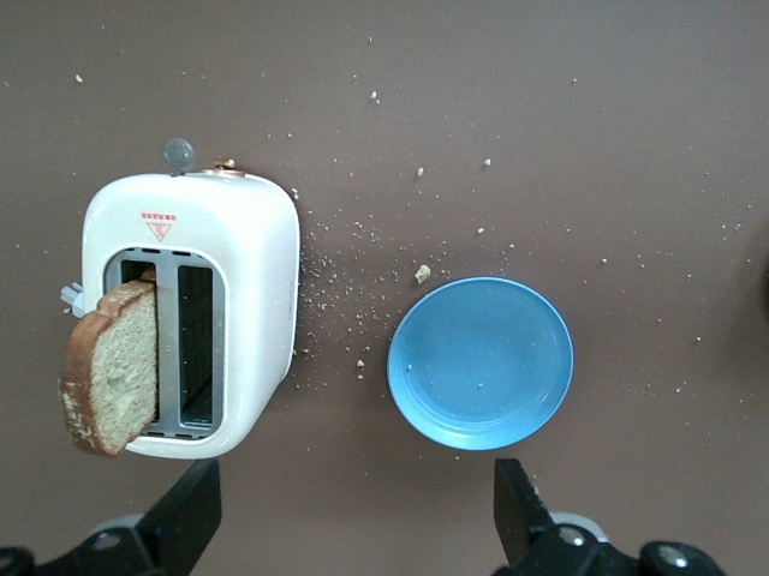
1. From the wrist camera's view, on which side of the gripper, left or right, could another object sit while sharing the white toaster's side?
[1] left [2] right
[1] left
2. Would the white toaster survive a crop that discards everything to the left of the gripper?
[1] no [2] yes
[1] no
